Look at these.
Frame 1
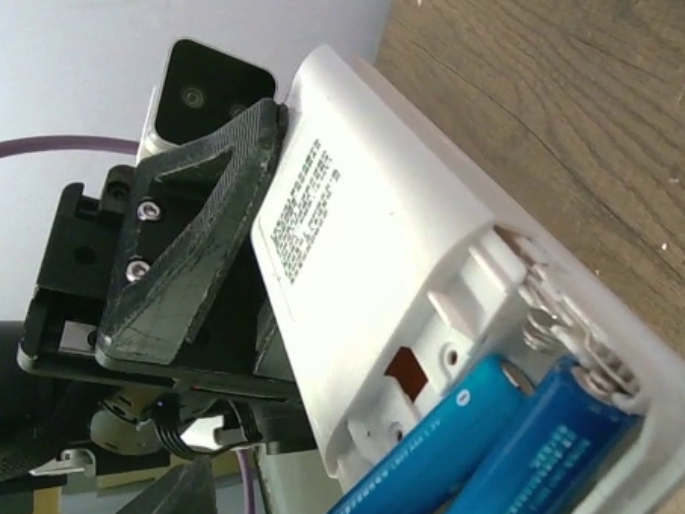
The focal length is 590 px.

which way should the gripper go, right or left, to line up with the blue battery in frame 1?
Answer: Right.
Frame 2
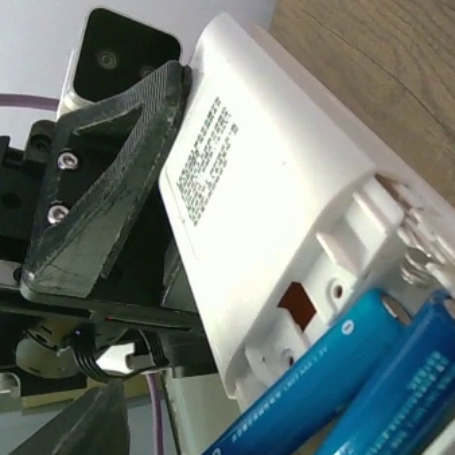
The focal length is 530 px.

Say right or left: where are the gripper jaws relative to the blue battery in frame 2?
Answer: Left.
